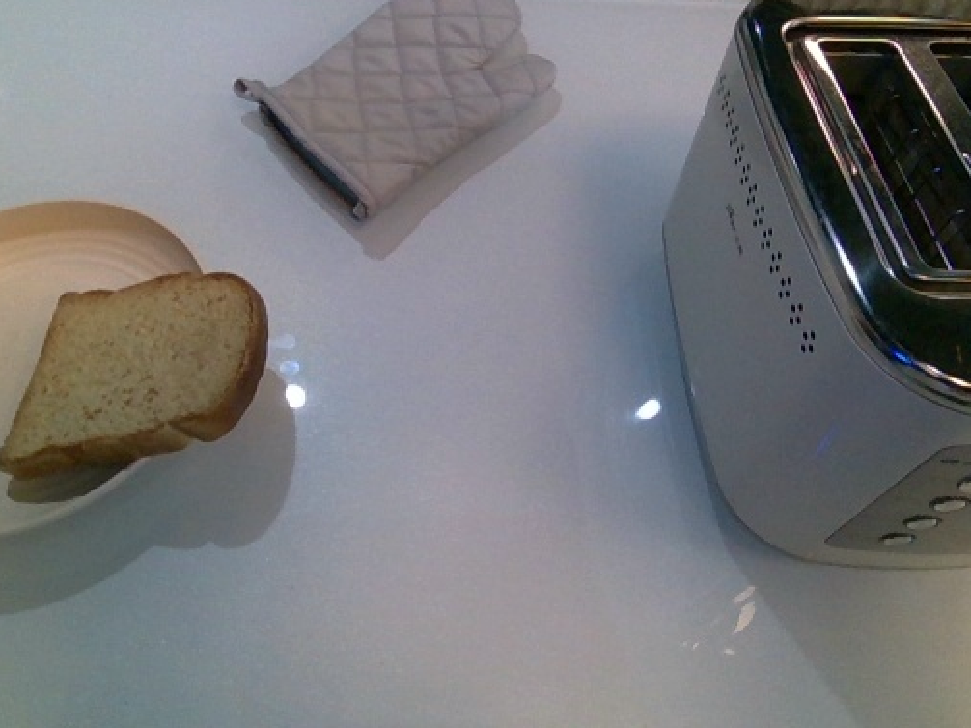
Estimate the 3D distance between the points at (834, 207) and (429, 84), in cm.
36.0
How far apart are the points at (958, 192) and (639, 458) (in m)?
0.221
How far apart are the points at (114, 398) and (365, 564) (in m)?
0.161
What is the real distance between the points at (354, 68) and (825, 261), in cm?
41.0
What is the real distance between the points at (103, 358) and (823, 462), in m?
0.372
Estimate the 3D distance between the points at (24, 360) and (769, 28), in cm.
46.1
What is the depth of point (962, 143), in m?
0.329
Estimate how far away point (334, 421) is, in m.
0.456
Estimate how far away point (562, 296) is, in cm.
52.7
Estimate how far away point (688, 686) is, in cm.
36.4
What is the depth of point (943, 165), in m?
0.340
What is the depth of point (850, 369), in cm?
27.8
